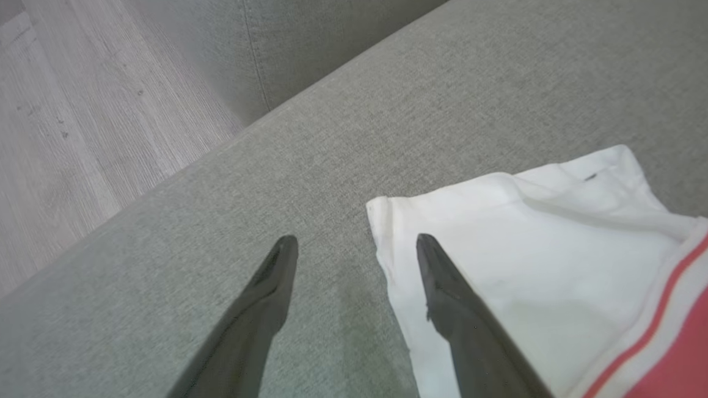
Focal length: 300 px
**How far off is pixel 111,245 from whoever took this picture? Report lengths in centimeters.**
16.0 centimeters

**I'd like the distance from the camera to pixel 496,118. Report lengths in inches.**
6.0 inches

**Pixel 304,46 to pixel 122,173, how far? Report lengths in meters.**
0.461 meters

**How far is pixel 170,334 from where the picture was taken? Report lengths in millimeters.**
131 millimeters

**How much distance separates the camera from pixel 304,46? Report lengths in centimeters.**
26.6 centimeters

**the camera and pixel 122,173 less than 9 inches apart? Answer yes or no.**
No

